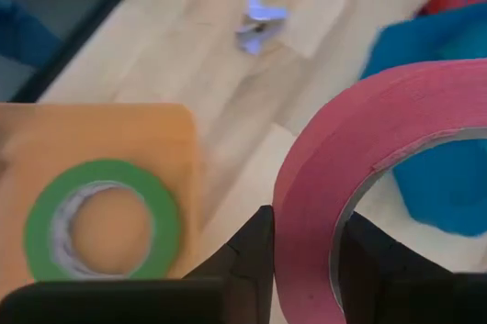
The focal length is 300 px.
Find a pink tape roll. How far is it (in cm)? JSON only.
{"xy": [424, 100], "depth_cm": 7.5}
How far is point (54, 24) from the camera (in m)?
0.291
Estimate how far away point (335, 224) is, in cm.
8.6
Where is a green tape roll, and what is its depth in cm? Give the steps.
Position in the image: (54, 262)
Opposite edges: (26, 220), (178, 218)
Apparent size = √((178 - 26)² + (220 - 218)²) = 152 px
Real size ≈ 11.9 cm
Distance = focal length · real size / apparent size = 300 · 11.9 / 152 = 23.5 cm
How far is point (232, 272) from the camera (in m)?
0.059
